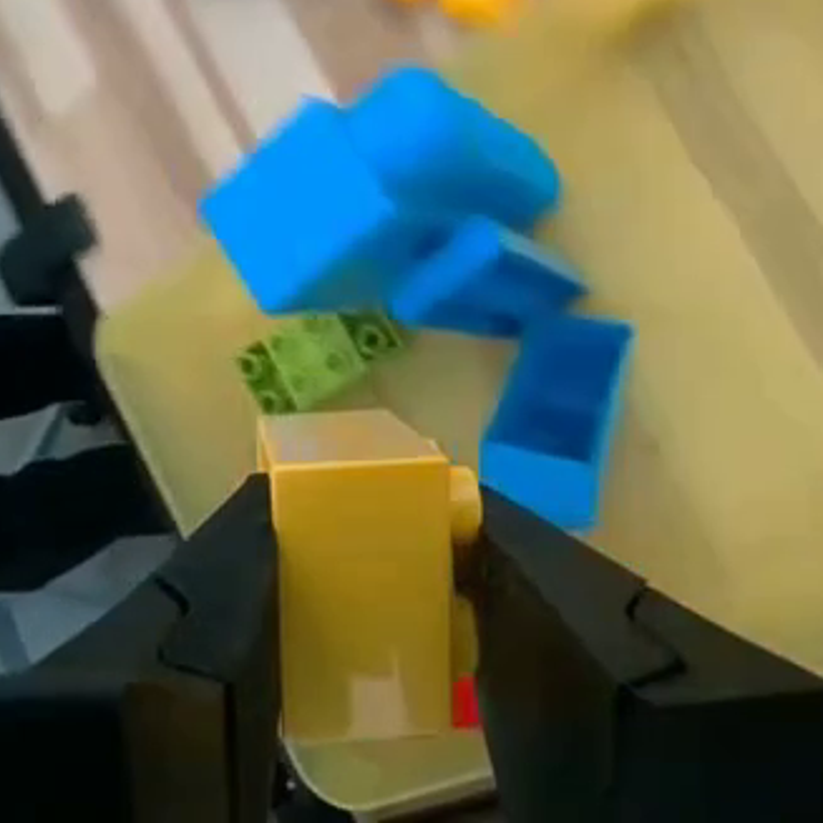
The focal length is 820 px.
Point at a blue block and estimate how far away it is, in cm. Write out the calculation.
Position in the image: (544, 444)
Edges: (499, 404), (612, 430)
Span in the image = √((612 − 499)² + (430 − 404)²) = 116 px
Real span ≈ 3.2 cm
Depth = focal length × real span / span in the image = 820 × 3.2 / 116 = 22.6 cm
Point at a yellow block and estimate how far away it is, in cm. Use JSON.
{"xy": [361, 474], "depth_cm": 8.7}
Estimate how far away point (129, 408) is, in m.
0.281
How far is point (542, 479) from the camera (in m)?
0.224
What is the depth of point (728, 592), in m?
0.264
